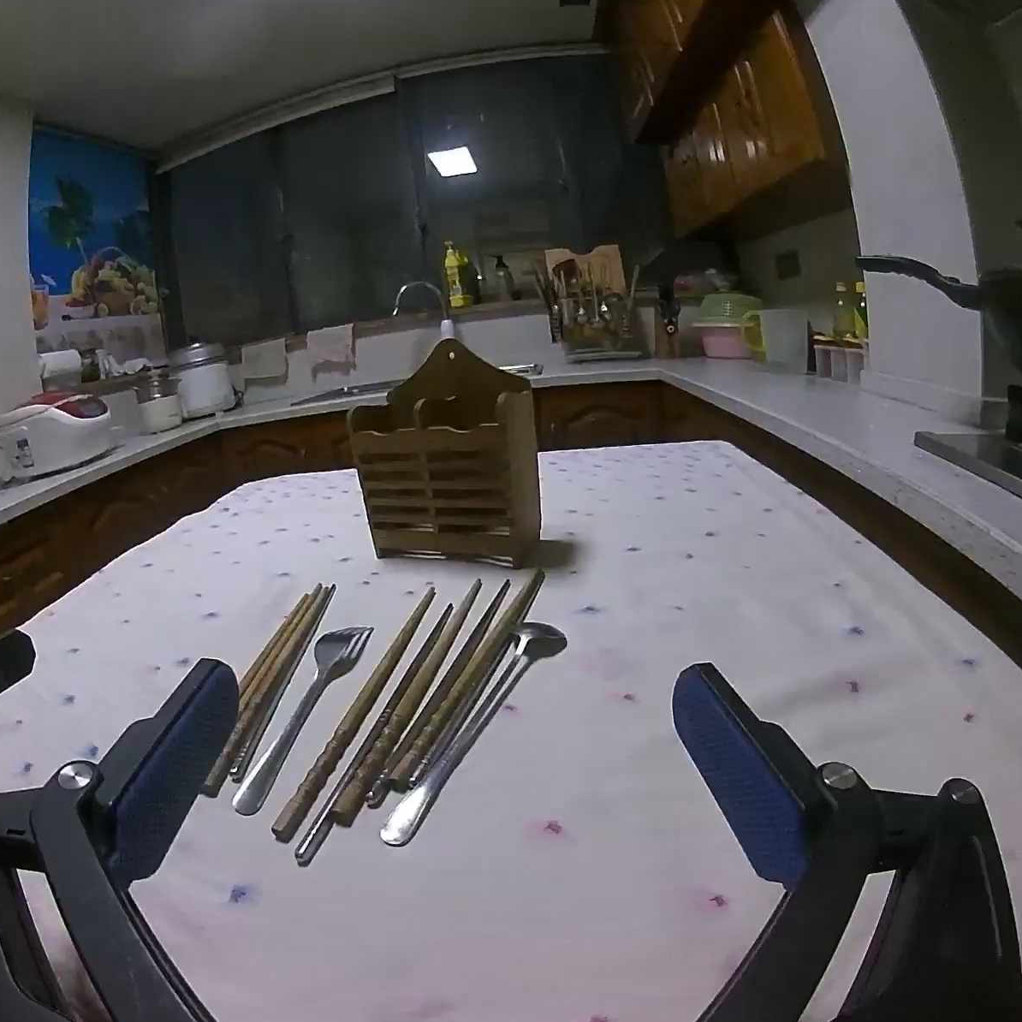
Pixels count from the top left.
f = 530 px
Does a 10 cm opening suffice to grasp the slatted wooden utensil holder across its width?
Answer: No.
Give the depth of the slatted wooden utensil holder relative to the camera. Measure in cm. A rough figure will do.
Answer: Close to 42 cm.
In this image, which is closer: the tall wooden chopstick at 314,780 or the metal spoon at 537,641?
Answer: Going with the tall wooden chopstick.
